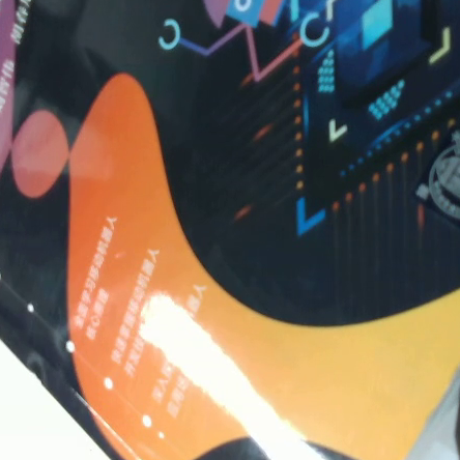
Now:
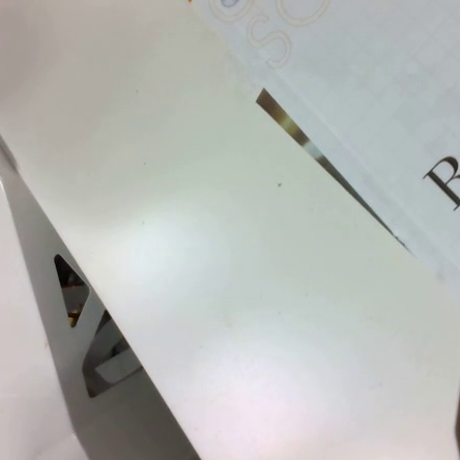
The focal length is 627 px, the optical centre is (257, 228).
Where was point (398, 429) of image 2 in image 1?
out of view
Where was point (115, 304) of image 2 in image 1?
out of view
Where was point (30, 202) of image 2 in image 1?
out of view
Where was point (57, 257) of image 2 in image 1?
out of view
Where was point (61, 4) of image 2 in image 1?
out of view
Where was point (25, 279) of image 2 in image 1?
out of view
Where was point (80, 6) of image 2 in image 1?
out of view
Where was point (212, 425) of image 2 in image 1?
out of view
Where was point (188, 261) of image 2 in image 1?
out of view
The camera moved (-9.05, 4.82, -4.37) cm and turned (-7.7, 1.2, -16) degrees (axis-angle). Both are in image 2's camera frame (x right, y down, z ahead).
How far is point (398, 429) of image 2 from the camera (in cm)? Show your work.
Match in image 1: out of view, so can't triangulate
Depth ~ 25.2 cm
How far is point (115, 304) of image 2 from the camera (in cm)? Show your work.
Match in image 1: out of view, so can't triangulate
Depth ~ 33.4 cm
